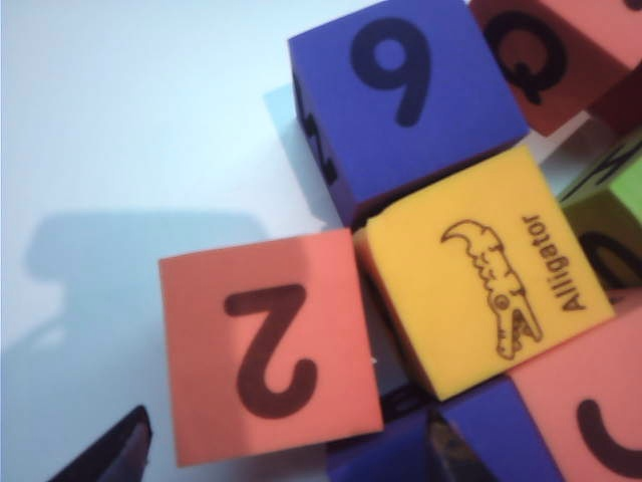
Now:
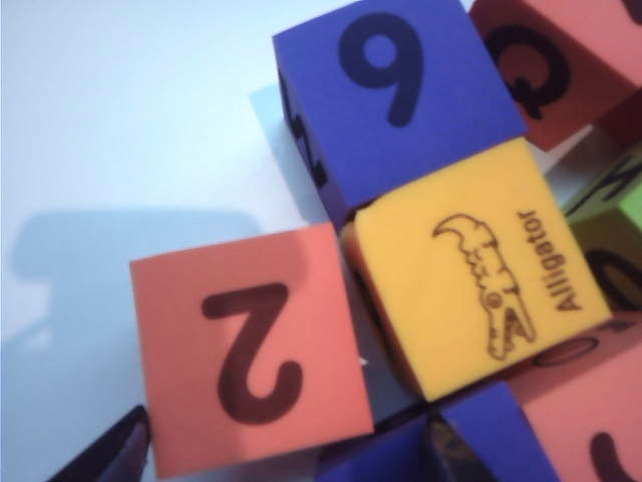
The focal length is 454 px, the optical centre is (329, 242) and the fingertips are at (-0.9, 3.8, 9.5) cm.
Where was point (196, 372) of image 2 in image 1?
[216, 367]
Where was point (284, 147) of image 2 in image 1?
[296, 146]
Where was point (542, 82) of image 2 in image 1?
[541, 67]
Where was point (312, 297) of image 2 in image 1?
[328, 299]
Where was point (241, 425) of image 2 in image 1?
[258, 419]
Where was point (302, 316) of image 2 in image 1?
[318, 315]
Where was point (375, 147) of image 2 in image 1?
[384, 146]
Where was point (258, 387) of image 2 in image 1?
[275, 383]
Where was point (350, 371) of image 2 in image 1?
[362, 369]
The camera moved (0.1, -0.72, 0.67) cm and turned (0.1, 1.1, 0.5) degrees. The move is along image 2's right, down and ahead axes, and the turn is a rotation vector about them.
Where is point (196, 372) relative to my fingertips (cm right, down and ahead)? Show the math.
Same point in image 1: (216, 367)
Lens distortion: small
With the camera's turn undone = (216, 367) rotated by (-0.1, -1.1, -0.5) degrees = (208, 370)
Disparity in x = 208 − 196 = 12 px
Pixels from centre = 208 − 329 = -121 px
Depth = (focal length × move right − pixels from centre × move ahead) / disparity = (454 × 0.1 − (-121) × 0.67) / 12 = (45.4 − (-81.07)) / 12 = 126.47 / 12 = 10.5 cm
Right of the camera = (x − centre x) × depth / focal length = (196 − 329) × 10.5 / 454 = -3.1 cm
Down from the camera = (y − centre y) × depth / focal length = (372 − 242) × 10.5 / 454 = 3.0 cm
Offset = (right, down, depth) − fingertips = (-3.1, 3.0, 10.5) − (-0.9, 3.8, 9.5) = (-2.2, -0.8, 1.0) cm
Between the fingers? maybe
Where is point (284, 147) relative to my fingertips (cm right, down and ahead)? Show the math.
Same point in image 1: (296, 146)
Lens distortion: small
With the camera's turn undone = (296, 146) rotated by (-0.1, -1.1, -0.5) degrees = (286, 147)
Disparity in x = 286 − 284 = 2 px, too small to triangulate
Estimated depth ≈ 16.8 cm
Right of the camera = (x − centre x) × depth / focal length = (284 − 329) × 16.8 / 454 = -1.7 cm
Down from the camera = (y − centre y) × depth / focal length = (147 − 242) × 16.8 / 454 = -3.5 cm
Offset = (right, down, depth) − fingertips = (-1.7, -3.5, 16.8) − (-0.9, 3.8, 9.5) = (-0.8, -7.3, 7.3) cm
Between the fingers? no
